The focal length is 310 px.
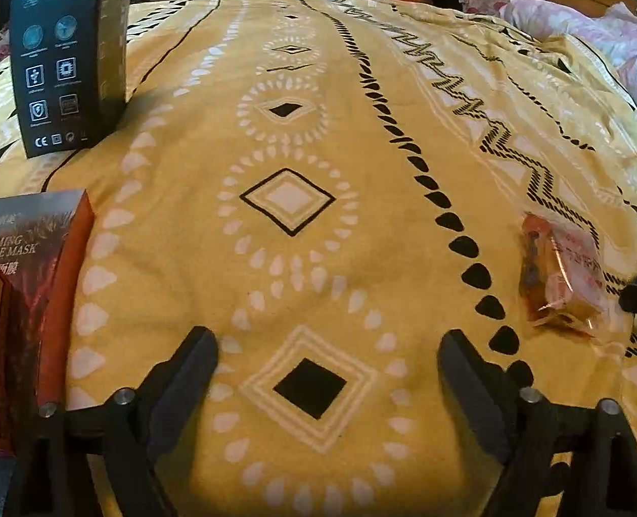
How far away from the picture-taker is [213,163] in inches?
6.50

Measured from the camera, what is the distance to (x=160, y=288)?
11.5cm

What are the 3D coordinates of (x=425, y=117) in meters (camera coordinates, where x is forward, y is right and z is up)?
(0.254, 0.099, 0.130)

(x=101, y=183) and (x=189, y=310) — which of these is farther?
(x=101, y=183)

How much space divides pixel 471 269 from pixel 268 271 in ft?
0.329

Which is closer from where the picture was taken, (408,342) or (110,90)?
(408,342)

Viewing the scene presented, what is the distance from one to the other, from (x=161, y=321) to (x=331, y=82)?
262 millimetres

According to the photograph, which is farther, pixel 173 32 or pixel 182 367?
pixel 173 32

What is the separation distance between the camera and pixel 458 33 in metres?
0.622

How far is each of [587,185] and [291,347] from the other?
1.119ft

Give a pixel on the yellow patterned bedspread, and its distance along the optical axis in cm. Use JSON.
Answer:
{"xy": [311, 153], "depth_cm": 18.5}

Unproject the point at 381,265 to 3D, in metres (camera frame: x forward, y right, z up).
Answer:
(0.139, 0.029, -0.003)

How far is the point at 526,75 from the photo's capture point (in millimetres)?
444

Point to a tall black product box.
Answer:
(63, 34)

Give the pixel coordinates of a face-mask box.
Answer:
(28, 254)

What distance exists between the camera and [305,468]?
0.273ft

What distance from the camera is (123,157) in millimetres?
154

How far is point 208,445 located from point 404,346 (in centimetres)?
8.1

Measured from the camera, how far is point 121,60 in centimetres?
18.2

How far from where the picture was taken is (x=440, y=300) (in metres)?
0.132
